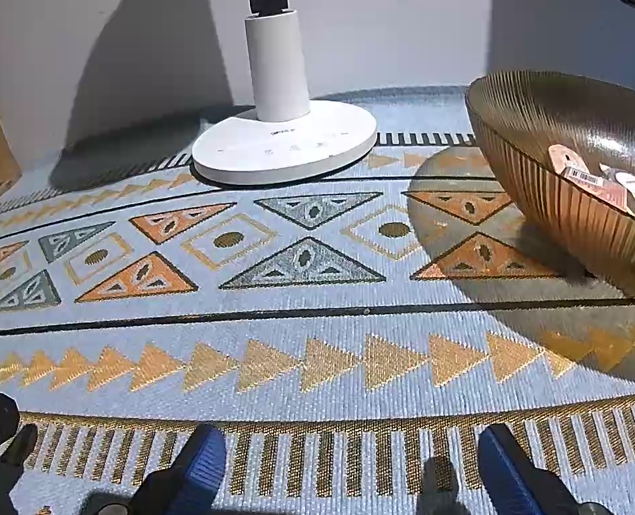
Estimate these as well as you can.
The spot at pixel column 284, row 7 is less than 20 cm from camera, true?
no
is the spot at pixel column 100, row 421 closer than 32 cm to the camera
yes
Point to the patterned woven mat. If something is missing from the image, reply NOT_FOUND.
column 344, row 330
